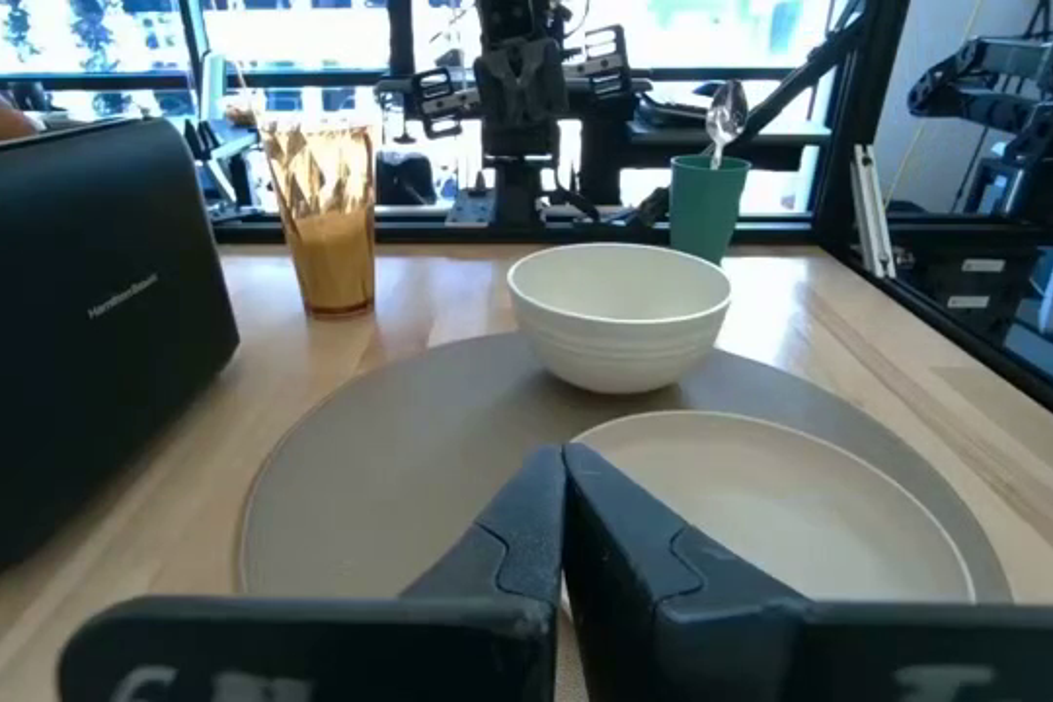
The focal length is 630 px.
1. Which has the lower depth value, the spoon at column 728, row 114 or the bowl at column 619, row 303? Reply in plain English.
It's the bowl.
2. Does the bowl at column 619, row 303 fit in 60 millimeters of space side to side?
no
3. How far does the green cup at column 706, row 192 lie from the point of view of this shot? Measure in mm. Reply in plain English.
The green cup at column 706, row 192 sits about 647 millimeters away.
